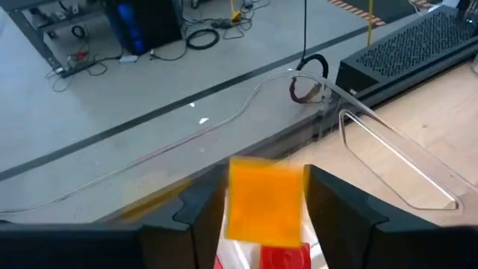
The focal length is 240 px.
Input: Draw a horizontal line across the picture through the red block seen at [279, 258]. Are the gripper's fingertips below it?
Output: no
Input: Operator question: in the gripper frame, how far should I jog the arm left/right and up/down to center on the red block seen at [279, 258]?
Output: right: 1.2 cm, down: 5.7 cm
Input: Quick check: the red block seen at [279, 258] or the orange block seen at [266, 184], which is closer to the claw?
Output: the orange block
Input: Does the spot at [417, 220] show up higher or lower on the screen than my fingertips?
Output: lower
